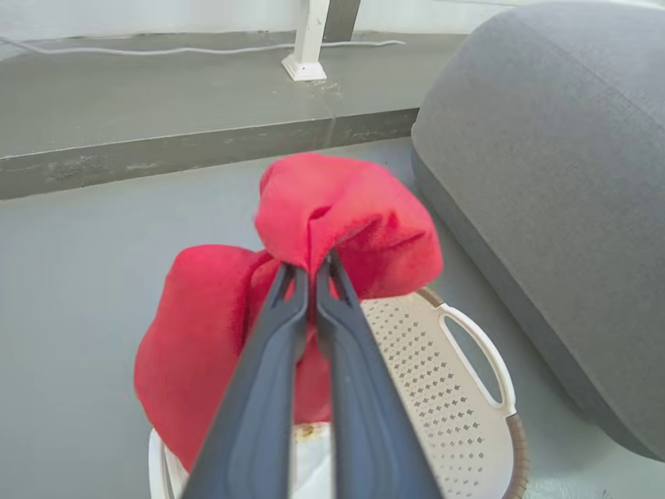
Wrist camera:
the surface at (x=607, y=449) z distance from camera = 19 inches
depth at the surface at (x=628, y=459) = 19 inches
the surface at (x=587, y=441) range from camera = 19 inches
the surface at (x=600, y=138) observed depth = 13 inches
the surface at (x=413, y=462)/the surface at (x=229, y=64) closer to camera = The surface at (x=413, y=462)
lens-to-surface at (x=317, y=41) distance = 24 inches
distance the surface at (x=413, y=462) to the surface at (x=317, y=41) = 27 inches
